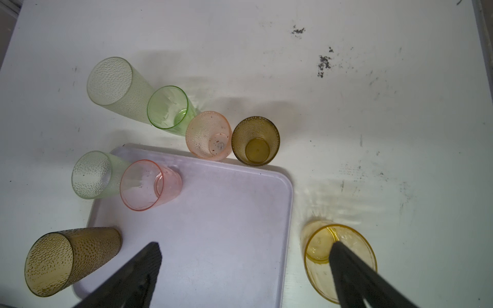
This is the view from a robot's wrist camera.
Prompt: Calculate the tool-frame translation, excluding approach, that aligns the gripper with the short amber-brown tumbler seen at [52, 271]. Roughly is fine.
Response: left 0.30 m and down 0.19 m

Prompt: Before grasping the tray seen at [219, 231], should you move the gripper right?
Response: nope

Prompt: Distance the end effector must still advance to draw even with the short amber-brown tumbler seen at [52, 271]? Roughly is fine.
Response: ~0.10 m

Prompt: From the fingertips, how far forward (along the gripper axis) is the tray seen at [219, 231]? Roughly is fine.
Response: ~0.16 m

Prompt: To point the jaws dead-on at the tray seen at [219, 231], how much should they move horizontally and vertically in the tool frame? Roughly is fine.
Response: left 0.04 m and down 0.18 m

